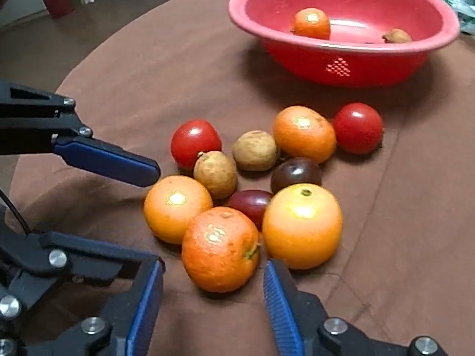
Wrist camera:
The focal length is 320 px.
Is the small brown fruit located at <253, 151>'s width under 0.5 inches?

no

Depth to the orange located at <302, 225>, please. (in inches)

5.0 inches

